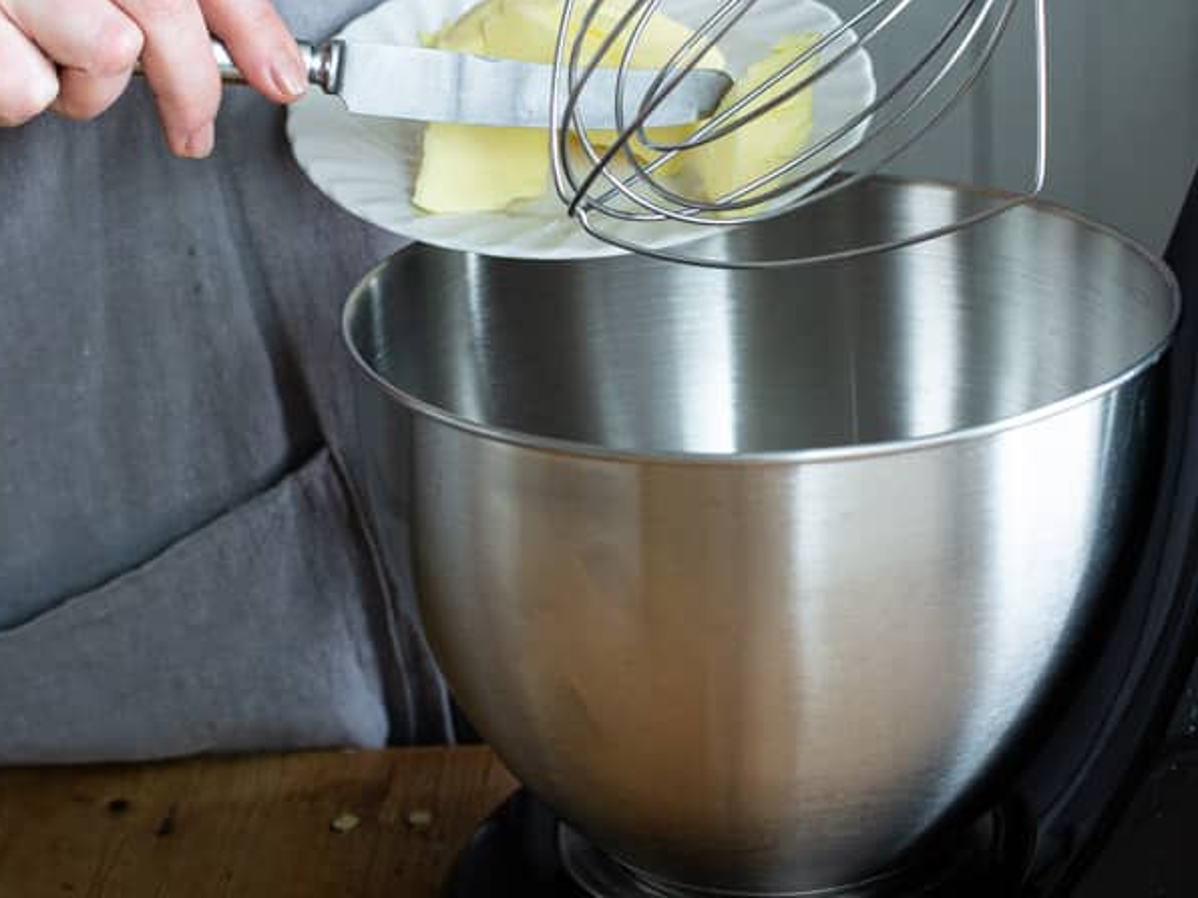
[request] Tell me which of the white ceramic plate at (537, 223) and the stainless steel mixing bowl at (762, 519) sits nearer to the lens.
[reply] the stainless steel mixing bowl
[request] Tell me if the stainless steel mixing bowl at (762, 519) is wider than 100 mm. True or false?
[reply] true
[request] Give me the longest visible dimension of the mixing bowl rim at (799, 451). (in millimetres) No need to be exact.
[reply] 186 mm
